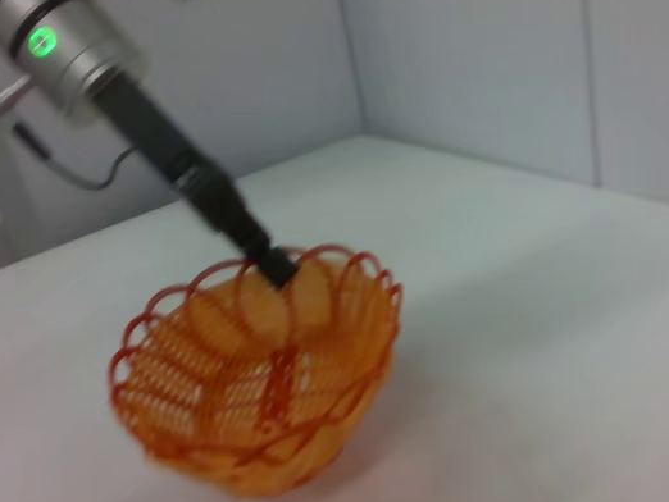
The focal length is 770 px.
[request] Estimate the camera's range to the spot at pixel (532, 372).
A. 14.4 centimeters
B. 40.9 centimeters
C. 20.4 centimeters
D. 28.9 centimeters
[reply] B
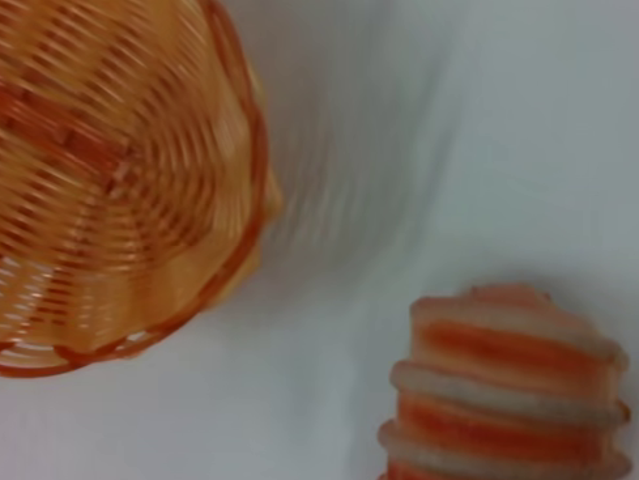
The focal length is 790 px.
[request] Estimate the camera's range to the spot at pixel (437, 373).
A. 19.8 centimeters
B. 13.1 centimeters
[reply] A
